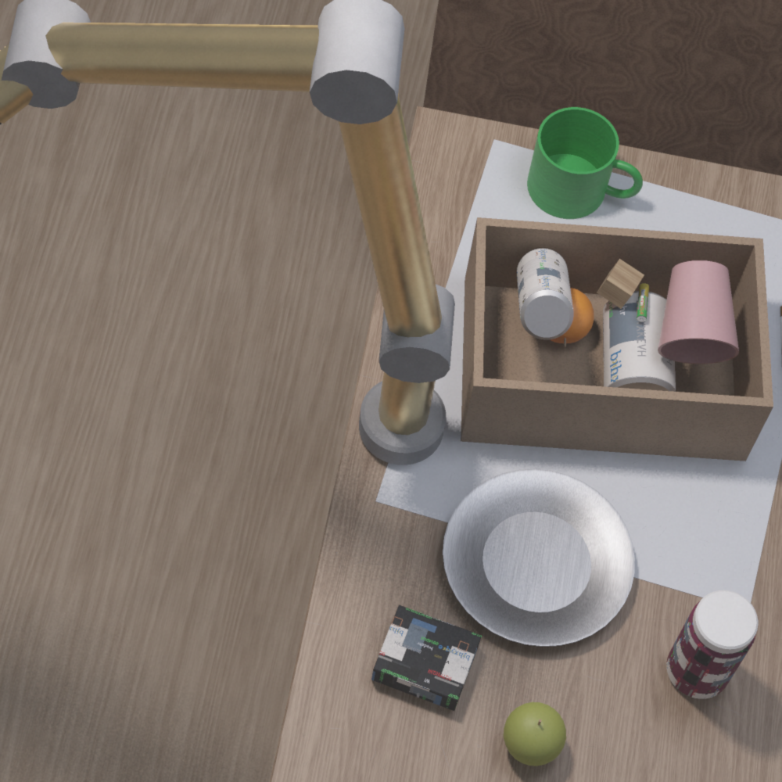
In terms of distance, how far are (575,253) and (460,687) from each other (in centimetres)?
48.6

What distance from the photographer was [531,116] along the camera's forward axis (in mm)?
2753

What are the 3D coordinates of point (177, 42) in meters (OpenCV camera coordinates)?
(-0.174, -0.285, 1.632)

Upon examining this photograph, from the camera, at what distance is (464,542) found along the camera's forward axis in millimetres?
2004

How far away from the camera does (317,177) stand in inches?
131.57

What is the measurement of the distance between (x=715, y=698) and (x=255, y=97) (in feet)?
5.75

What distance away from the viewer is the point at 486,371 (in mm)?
2112

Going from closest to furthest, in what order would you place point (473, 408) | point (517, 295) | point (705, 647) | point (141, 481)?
point (705, 647) < point (473, 408) < point (517, 295) < point (141, 481)

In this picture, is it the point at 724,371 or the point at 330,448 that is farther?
the point at 330,448

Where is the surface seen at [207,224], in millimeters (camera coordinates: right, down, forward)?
(-302, -273, 3280)

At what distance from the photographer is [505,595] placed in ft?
6.52

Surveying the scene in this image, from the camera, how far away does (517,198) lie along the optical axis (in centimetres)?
222.6

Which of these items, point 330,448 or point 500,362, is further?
point 330,448

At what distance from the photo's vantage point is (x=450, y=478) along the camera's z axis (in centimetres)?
205.1

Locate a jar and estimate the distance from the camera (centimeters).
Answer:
[712, 644], 184.4 centimeters

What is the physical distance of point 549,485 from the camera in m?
2.04

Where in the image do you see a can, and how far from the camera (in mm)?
(544, 294), 1965 mm

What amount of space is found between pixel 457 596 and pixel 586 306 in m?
0.35

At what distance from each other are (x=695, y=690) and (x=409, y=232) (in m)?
0.55
